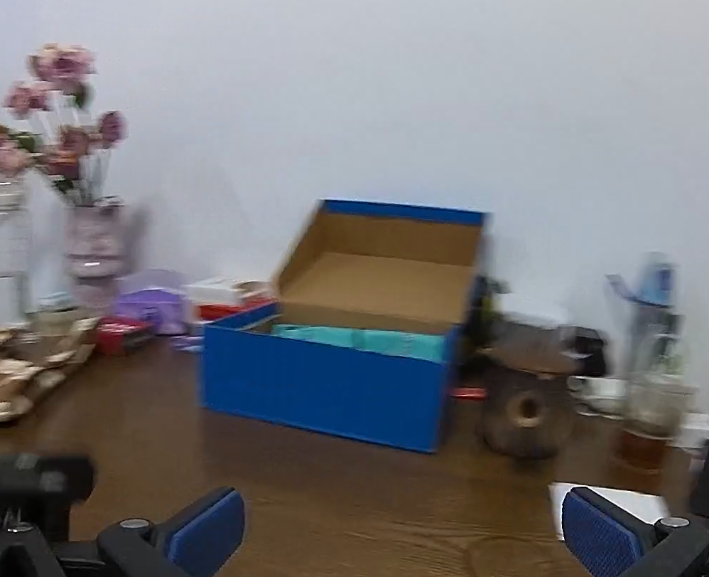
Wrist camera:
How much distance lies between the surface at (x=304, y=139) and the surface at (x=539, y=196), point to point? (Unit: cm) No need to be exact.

Roughly 42 centimetres.

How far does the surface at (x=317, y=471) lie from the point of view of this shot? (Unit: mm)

It's 487 millimetres away.

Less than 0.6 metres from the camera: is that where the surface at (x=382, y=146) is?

No

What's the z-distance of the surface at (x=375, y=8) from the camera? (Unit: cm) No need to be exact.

Depth: 87 centimetres.

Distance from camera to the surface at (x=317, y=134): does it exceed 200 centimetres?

No

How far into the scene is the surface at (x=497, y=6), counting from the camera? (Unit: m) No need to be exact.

That's 0.80 metres.

